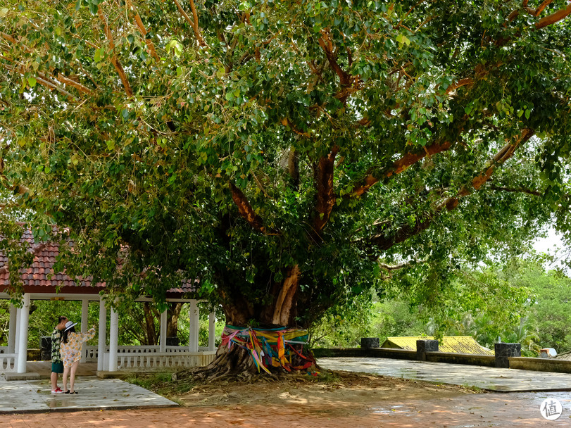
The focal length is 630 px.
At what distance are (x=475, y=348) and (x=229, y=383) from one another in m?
19.7

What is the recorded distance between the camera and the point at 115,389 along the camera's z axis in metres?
11.9

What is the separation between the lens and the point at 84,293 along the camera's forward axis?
588 inches

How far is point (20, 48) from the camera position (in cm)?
821

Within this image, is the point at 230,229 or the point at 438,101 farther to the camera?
the point at 230,229

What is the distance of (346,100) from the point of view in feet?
32.9

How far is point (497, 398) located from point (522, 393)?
1.17 meters

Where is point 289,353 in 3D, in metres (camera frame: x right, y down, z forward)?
(0.07, 2.91, 13.11)

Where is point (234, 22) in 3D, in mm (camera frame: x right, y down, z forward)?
(-786, -2974, 9743)

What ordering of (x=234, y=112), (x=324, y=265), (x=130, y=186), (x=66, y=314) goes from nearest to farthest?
(x=234, y=112)
(x=130, y=186)
(x=324, y=265)
(x=66, y=314)

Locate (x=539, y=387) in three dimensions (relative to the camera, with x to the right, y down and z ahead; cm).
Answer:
(521, 356, 1296)

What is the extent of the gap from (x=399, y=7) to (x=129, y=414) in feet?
22.8

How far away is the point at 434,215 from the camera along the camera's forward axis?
1301 cm

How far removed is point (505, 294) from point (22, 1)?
1527 centimetres

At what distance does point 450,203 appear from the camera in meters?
13.2

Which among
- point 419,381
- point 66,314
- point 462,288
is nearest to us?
point 419,381

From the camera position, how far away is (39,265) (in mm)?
15124

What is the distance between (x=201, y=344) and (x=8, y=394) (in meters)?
17.1

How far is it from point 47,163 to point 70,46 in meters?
1.64

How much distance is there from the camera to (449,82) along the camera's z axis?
7797 millimetres

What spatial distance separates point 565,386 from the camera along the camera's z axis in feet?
42.7

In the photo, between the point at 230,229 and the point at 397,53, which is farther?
the point at 230,229

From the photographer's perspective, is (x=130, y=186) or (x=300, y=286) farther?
(x=300, y=286)
